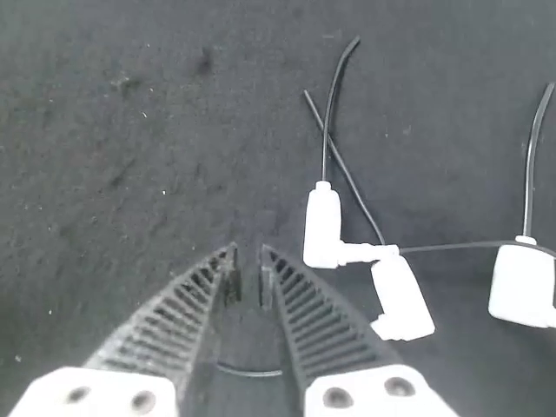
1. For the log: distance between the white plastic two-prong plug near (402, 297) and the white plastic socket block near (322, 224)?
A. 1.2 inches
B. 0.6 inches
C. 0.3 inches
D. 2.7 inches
D.
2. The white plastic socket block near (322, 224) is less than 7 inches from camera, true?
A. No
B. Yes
A.
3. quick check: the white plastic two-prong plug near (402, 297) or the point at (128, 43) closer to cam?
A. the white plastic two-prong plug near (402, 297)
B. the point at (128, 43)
A.
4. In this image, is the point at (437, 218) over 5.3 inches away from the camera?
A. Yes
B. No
A.
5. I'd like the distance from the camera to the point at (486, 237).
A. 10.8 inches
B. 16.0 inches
A.
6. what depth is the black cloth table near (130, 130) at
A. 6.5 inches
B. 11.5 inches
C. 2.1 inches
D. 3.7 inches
B.
